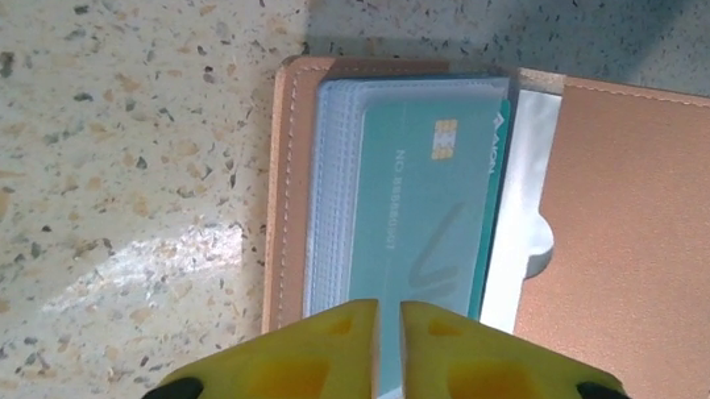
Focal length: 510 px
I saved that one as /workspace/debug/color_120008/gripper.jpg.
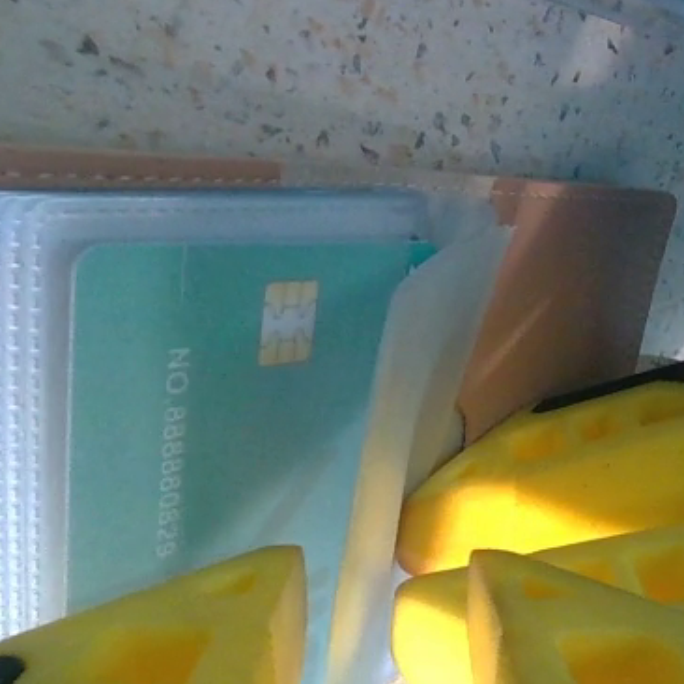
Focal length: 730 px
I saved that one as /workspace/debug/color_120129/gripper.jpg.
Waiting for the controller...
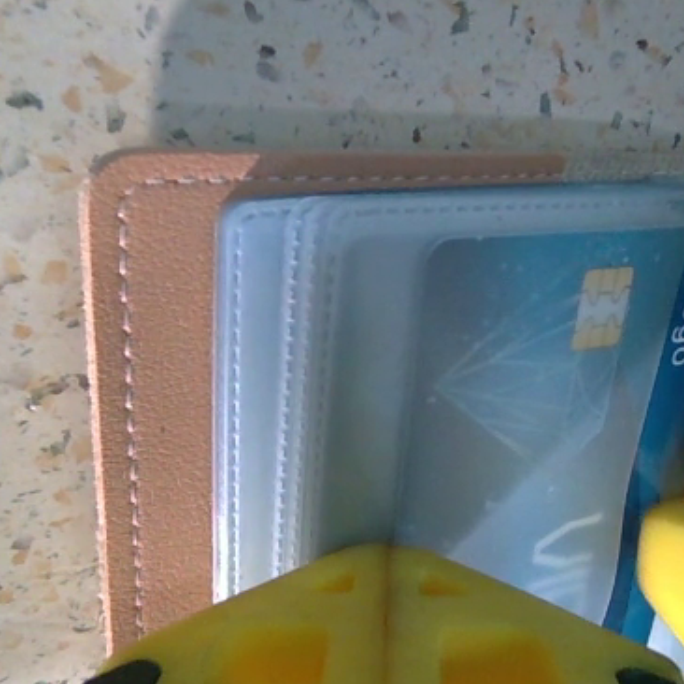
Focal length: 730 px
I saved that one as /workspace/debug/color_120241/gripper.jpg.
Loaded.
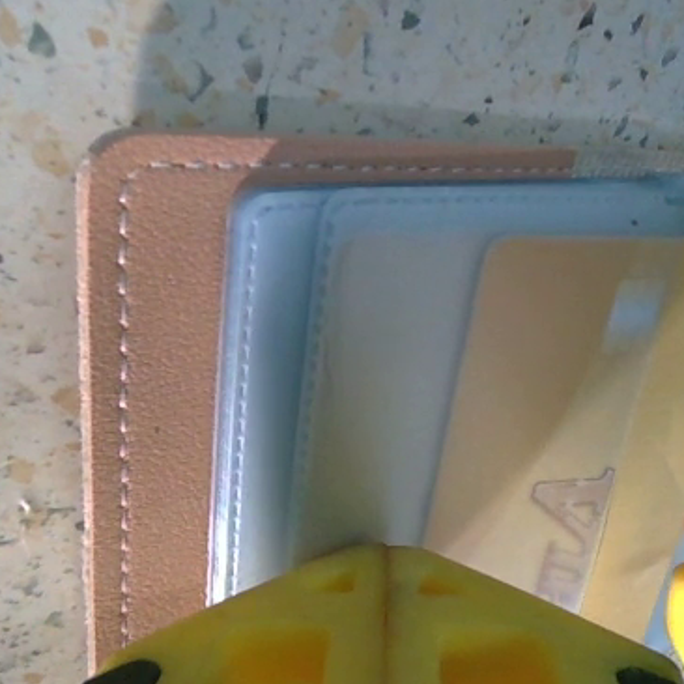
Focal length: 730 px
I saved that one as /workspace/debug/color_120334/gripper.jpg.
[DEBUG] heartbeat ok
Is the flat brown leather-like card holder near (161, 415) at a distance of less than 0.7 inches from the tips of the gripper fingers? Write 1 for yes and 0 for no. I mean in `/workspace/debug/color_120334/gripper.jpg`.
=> 0
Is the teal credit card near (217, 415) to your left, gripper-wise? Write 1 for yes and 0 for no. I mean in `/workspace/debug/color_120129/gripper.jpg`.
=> 1
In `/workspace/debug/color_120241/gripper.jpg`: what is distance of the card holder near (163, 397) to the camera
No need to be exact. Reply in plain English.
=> About 3 inches.
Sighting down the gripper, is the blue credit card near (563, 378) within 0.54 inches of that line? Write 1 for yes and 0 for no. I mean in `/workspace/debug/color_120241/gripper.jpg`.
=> 0
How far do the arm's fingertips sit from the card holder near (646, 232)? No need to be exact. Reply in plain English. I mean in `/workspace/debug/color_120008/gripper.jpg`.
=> 4 inches away.
